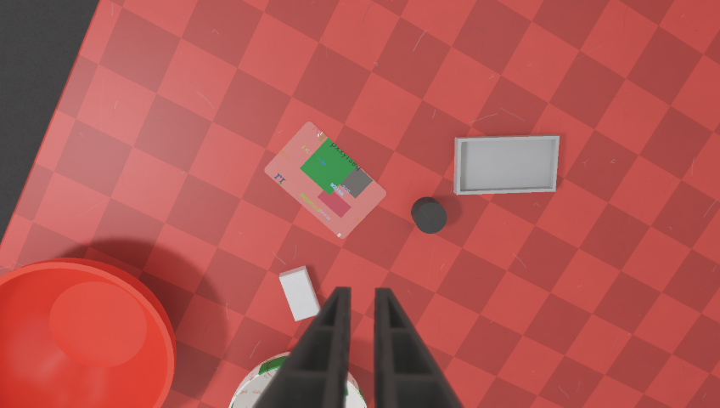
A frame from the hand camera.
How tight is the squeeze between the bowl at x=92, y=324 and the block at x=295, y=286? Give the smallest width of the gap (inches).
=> 3 inches.
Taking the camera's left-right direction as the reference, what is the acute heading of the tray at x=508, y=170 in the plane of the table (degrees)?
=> 1 degree.
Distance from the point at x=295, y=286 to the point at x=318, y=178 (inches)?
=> 4 inches.
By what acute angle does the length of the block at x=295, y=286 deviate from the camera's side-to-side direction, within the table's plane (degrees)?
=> 73 degrees.
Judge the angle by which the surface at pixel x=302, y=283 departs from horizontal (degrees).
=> 1 degree.
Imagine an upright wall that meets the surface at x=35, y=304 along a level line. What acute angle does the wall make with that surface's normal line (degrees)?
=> 45 degrees.
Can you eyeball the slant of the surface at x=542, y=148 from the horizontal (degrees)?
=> 0 degrees.
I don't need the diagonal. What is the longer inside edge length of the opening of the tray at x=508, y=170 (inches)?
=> 3 inches.
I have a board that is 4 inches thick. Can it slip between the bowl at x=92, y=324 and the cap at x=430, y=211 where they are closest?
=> Yes.
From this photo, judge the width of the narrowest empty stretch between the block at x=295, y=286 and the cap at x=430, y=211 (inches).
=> 4 inches.
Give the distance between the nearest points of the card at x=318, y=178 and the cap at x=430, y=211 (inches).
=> 1 inch.
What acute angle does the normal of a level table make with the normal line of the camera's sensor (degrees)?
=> 15 degrees.
